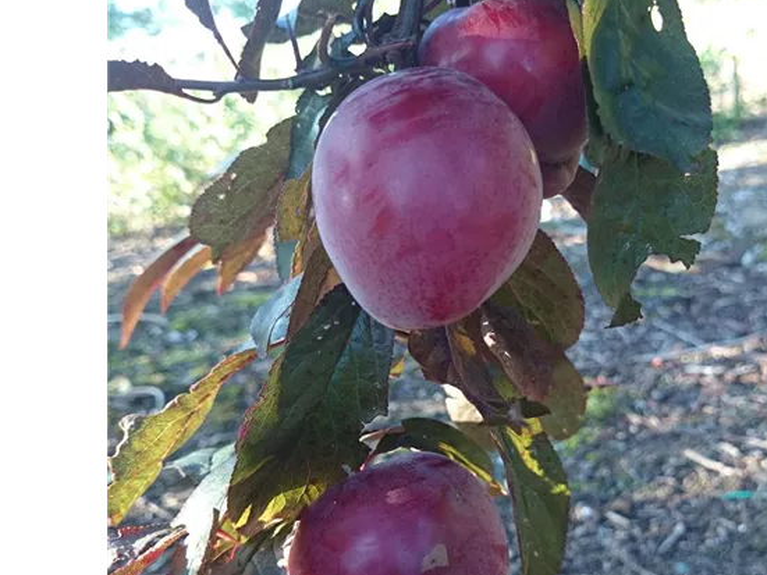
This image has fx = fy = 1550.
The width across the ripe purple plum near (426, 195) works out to 0.051 meters.
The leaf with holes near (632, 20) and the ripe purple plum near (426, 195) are 0.064 meters apart.
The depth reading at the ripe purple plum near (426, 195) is 0.302 meters.
